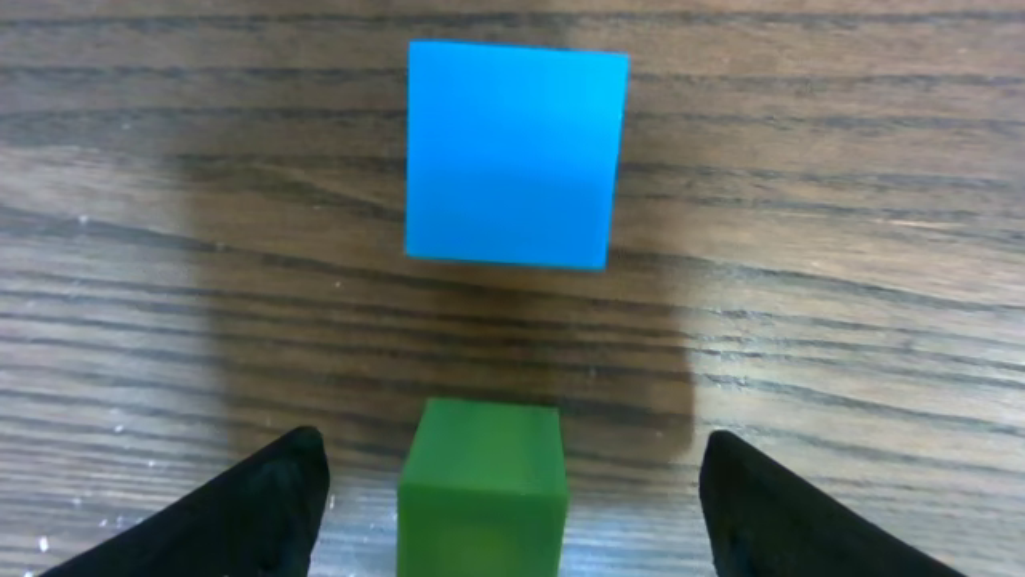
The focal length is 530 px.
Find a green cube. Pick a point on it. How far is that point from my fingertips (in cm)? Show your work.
Where the fingertips would meet: at (511, 455), depth ≈ 9.9 cm
Green cube: at (482, 483), depth ≈ 8.1 cm
Forward = object depth − fingertip depth = 8.1 − 9.9 = -1.8 cm
Right of the fingertips ≈ -0.5 cm
Down from the fingertips ≈ -0.1 cm
Total distance = √(forward² + right² + down²) = √((-1.8)² + (-0.5)² + (-0.1)²) = 1.9 cm
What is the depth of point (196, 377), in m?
0.105
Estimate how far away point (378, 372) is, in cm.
10.4
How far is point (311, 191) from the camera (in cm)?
9.4
